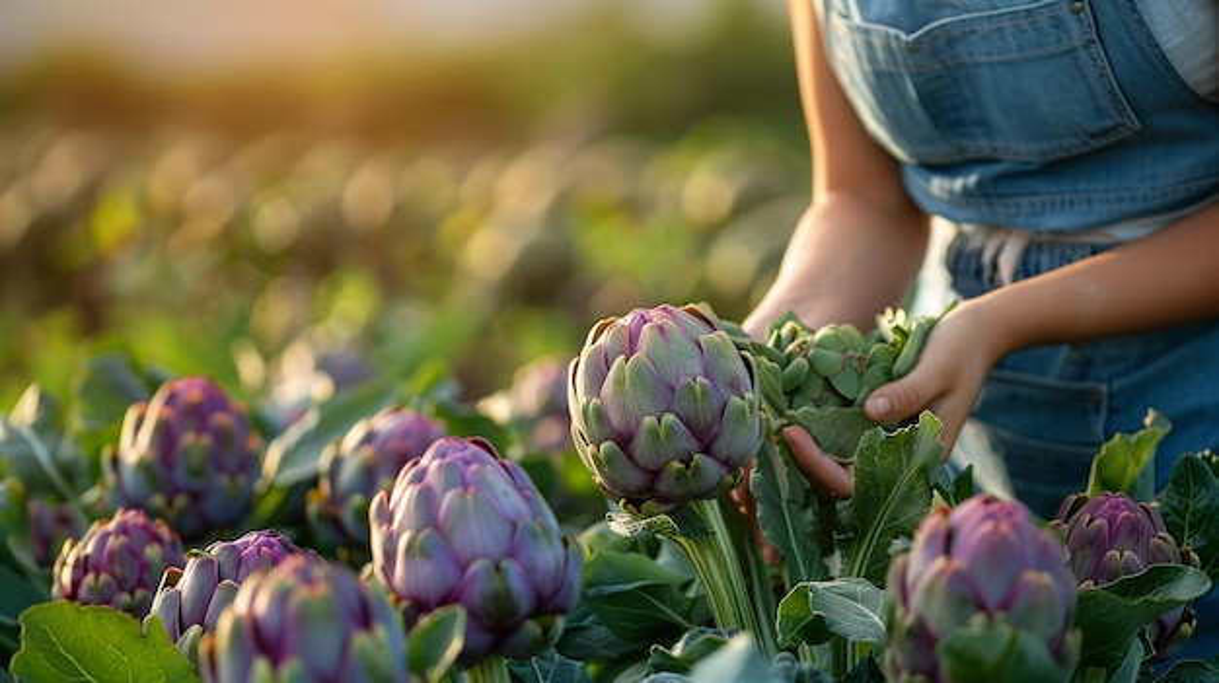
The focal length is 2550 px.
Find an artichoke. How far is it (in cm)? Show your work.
Pixel: (476, 549)
Endpoints: (404, 467), (555, 639)
Apparent size = √((555 - 404)² + (639 - 467)²) = 229 px
Actual size ≈ 10.5 cm
Depth = focal length · actual size / apparent size = 2550 · 10.5 / 229 = 116.9 cm
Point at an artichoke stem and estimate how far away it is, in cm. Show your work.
Pixel: (725, 578)
Endpoints: (690, 503), (768, 658)
Apparent size = √((768 - 690)² + (658 - 503)²) = 174 px
Actual size ≈ 9.2 cm
Depth = focal length · actual size / apparent size = 2550 · 9.2 / 174 = 134.8 cm
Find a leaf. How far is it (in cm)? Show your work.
Pixel: (890, 493)
Endpoints: (855, 575), (925, 411)
Apparent size = √((925 - 855)² + (575 - 411)²) = 178 px
Actual size ≈ 9.2 cm
Depth = focal length · actual size / apparent size = 2550 · 9.2 / 178 = 131.8 cm
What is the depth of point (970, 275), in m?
1.72
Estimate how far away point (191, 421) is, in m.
1.67
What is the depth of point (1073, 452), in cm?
168.8
